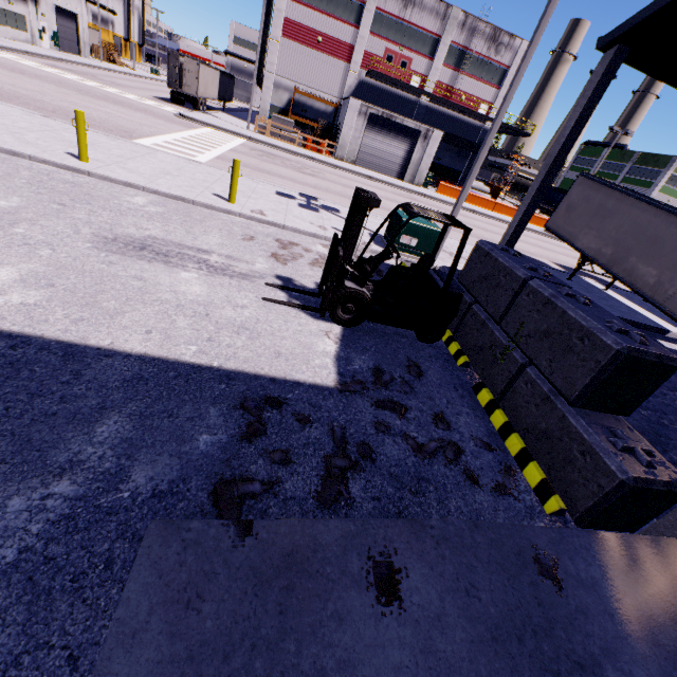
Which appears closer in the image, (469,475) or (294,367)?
(469,475)

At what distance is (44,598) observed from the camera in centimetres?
216

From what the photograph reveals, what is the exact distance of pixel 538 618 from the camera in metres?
2.57

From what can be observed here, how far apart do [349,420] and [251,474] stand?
1422 mm

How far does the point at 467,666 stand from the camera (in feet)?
7.28

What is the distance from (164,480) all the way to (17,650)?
121 cm

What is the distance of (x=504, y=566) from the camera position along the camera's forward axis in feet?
9.30

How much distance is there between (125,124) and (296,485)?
2063 centimetres

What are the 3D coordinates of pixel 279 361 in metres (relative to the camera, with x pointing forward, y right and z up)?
(4.82, -0.84, -0.32)

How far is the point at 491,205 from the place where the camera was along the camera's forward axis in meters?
34.9

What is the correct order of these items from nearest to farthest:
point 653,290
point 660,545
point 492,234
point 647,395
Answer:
point 660,545
point 647,395
point 653,290
point 492,234

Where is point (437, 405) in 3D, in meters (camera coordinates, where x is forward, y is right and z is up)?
(5.05, 1.48, -1.00)

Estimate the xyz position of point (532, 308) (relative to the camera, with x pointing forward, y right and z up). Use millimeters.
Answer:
(5238, 3004, 467)

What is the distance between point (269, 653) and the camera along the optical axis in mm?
2139

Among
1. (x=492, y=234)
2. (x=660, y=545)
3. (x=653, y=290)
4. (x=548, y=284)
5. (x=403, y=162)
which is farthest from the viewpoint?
(x=403, y=162)

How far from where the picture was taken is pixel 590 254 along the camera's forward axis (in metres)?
14.8

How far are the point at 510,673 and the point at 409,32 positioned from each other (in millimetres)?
44988

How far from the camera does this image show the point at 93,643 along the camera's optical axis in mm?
2057

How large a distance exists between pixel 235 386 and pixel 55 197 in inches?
259

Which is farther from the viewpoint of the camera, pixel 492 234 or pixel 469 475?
pixel 492 234

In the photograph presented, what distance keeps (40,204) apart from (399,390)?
773cm

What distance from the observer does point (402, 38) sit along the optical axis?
33.3 metres

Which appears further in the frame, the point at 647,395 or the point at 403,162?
the point at 403,162
